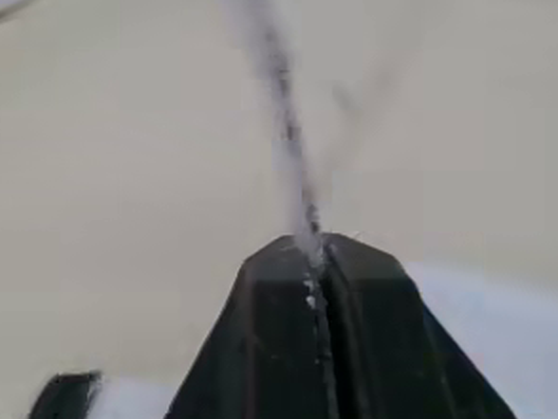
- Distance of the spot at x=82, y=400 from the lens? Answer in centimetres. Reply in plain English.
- Looks like 21.3 cm.
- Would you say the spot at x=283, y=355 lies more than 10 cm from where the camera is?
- no
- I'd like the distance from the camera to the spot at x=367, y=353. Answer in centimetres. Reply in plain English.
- I'd estimate 6.8 cm.
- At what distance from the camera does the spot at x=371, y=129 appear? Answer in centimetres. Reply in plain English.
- Depth: 30.4 cm.
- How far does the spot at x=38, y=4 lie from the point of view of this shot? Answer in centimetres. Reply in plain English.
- 43.8 cm, roughly.
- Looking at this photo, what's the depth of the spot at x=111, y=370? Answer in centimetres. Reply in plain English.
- The camera is 22.1 cm from the spot at x=111, y=370.
